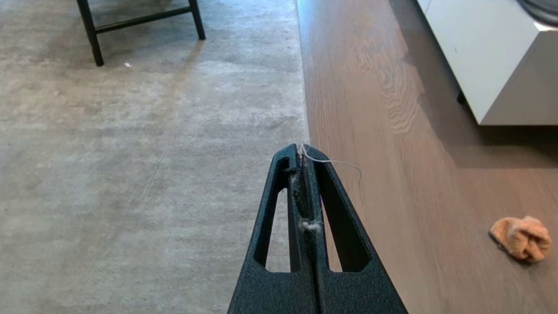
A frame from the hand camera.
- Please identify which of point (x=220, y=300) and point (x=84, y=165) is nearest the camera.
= point (x=220, y=300)
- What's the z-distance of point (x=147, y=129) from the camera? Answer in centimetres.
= 116
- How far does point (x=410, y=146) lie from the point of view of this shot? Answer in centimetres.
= 116
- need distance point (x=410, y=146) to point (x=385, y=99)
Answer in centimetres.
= 22
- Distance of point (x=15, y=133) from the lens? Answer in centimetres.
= 113
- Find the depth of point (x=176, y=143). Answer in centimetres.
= 113
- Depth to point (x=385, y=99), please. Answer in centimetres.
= 130
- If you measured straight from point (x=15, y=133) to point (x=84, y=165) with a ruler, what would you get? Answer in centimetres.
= 28
